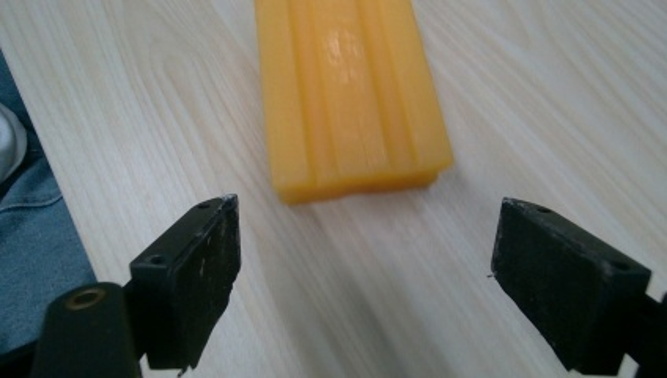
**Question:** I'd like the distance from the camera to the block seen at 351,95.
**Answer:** about 5.6 in

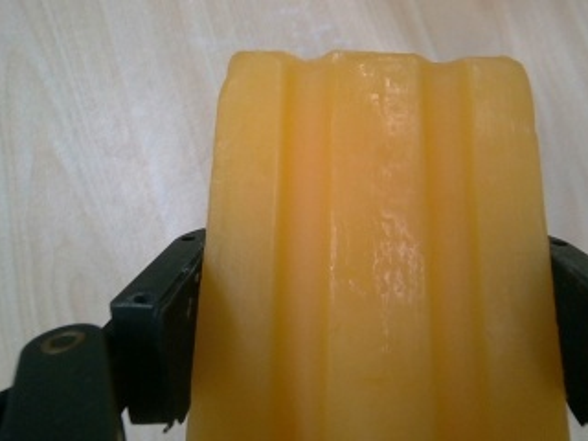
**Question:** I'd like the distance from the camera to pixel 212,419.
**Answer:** about 2.9 in

